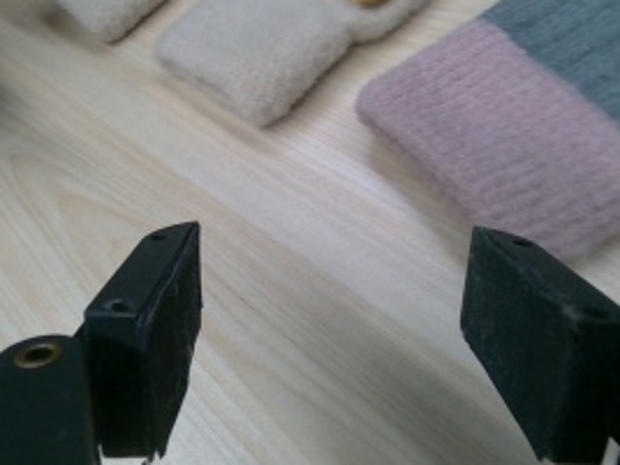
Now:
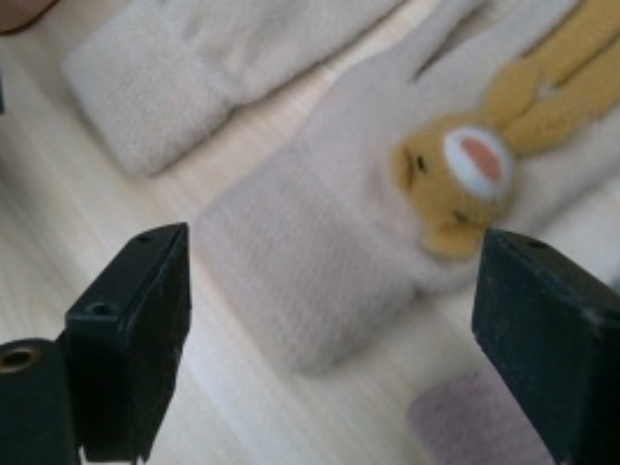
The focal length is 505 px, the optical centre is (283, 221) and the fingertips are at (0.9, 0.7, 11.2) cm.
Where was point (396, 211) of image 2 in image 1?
out of view
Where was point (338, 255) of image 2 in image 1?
[281, 22]
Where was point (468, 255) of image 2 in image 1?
out of view
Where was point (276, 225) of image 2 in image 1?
[226, 21]
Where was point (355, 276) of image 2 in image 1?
[297, 29]
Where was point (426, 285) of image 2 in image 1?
[359, 31]
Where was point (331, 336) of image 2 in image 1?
[282, 72]
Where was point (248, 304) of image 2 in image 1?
[207, 70]
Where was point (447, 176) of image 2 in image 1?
out of view
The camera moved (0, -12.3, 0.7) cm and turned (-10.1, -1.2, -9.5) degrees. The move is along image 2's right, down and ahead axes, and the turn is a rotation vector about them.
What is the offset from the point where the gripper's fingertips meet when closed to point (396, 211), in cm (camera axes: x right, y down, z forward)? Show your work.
Match in image 1: out of view, so can't triangulate
Depth by eye ~ 17.7 cm
Right of the camera = (x - centre x) * depth / focal length = (396 - 283) * 17.7 / 505 = 4.0 cm
Down from the camera = (y - centre y) * depth / focal length = (211 - 221) * 17.7 / 505 = -0.4 cm
From the fingertips = (right, down, depth) - fingertips = (4.0, -0.4, 17.7) - (0.9, 0.7, 11.2) = (3.1, -1.1, 6.5) cm
If I closed now, would that point be between the fingertips? no
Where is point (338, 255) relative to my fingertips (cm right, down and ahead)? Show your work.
Match in image 1: (281, 22)
Lens distortion: small
Without the rotation = (281, 22) rotated by (10.1, 1.2, 9.5) degrees = (336, -86)
Shift in y = -86 - 255 = -341 px
Pixels from centre = -86 - 221 = -307 px
Depth = (focal length * move down - pixels from centre * move ahead) / shift = (505 * (-12.3) - (-307) * 0.7) / (-341) = (-6211.5 - (-214.9)) / (-341) = -5996.6 / (-341) = 17.6 cm
Right of the camera = (x - centre x) * depth / focal length = (338 - 283) * 17.6 / 505 = 1.9 cm
Down from the camera = (y - centre y) * depth / focal length = (255 - 221) * 17.6 / 505 = 1.2 cm
From the fingertips = (right, down, depth) - fingertips = (1.9, 1.2, 17.6) - (0.9, 0.7, 11.2) = (1.0, 0.5, 6.4) cm
If I closed now, would that point be between the fingertips? no
